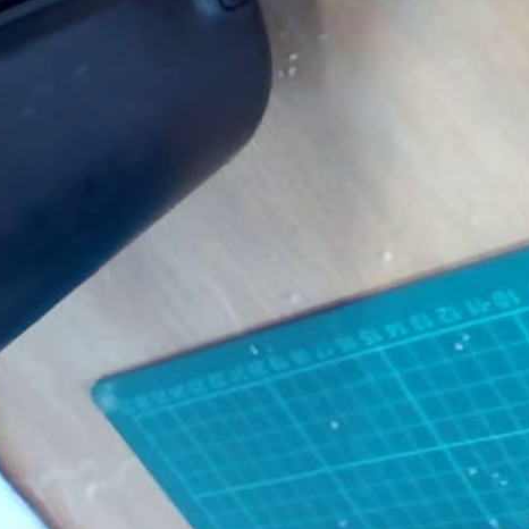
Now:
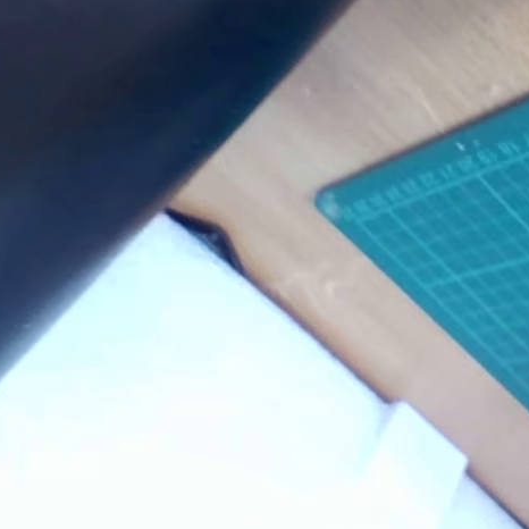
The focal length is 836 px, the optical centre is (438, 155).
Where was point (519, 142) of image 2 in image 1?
[311, 352]
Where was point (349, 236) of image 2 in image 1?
[122, 433]
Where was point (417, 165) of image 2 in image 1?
[207, 364]
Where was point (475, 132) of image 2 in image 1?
[270, 337]
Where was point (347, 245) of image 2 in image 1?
[119, 443]
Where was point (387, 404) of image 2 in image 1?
out of view
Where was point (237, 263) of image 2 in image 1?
out of view
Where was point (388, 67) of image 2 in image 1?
[195, 263]
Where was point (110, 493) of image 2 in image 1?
out of view
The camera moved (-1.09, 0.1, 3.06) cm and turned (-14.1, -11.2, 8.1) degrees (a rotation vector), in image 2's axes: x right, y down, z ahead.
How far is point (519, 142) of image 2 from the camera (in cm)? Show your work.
Match in image 1: (311, 352)
Lens distortion: small
Without the rotation = (311, 352) rotated by (14.1, 11.2, -8.1) degrees = (491, 146)
Shift in x = 491 - 519 = -28 px
Pixels from centre = 491 - 438 = 53 px
Depth = (focal length · move right - pixels from centre · move ahead) / shift = (836 · (-1.09) - 53 · 3.06) / (-28) = (-911.24 - 162.18) / (-28) = -1073.42 / (-28) = 38.3 cm
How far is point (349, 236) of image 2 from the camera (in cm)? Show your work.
Match in image 1: (122, 433)
Lens distortion: too large to triangulate
Depth by eye ≈ 49.8 cm
